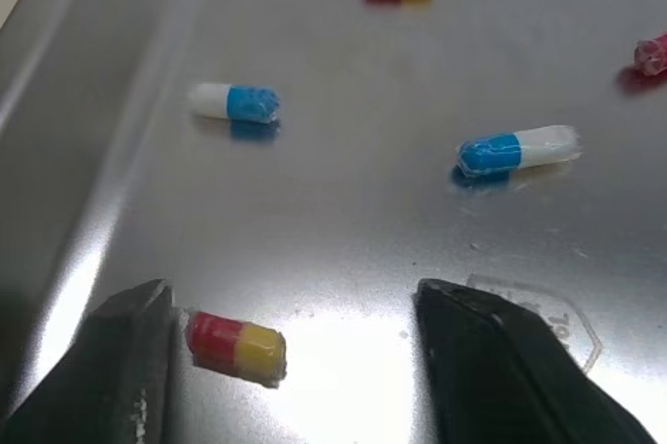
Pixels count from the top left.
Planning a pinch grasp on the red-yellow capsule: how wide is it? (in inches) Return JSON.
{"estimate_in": 0.4}
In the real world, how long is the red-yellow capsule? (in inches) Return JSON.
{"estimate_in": 0.8}
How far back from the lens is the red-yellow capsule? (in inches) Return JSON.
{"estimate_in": 4.0}
